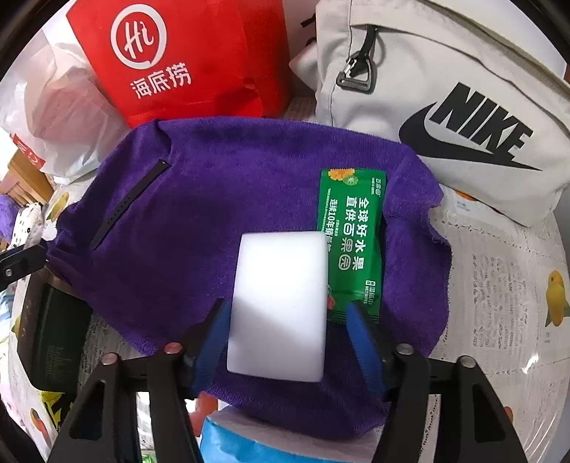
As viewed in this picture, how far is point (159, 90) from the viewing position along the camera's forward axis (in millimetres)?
195

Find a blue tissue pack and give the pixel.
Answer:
[269, 449]

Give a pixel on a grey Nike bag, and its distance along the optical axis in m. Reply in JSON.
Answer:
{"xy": [452, 103], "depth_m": 0.116}

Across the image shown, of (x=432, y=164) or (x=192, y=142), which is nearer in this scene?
(x=432, y=164)

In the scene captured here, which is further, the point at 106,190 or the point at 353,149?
the point at 106,190

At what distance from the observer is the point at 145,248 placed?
18.0cm

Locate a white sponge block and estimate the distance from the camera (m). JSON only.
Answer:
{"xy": [280, 304], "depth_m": 0.110}

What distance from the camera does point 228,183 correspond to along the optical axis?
20.2cm

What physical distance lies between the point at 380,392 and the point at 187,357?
6.8cm

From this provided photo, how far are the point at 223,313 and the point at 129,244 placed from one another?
5.90 inches

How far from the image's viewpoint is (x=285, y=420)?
0.273ft

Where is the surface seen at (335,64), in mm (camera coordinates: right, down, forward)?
(43, -149, 160)

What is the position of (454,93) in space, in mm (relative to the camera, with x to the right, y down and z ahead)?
(123, -105, 111)

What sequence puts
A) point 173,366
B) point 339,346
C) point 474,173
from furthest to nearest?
1. point 474,173
2. point 339,346
3. point 173,366

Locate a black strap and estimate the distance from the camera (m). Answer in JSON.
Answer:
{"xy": [137, 190], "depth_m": 0.220}

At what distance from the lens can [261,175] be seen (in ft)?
0.660

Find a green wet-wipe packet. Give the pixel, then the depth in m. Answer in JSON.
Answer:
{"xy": [355, 244], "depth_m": 0.148}

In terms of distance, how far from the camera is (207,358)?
74 millimetres

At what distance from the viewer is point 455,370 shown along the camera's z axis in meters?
0.054

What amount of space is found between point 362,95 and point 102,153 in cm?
35.8

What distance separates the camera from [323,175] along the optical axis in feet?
0.624

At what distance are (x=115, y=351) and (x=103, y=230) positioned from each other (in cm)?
13.4

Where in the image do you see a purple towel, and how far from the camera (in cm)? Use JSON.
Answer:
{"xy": [228, 200], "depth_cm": 19.3}
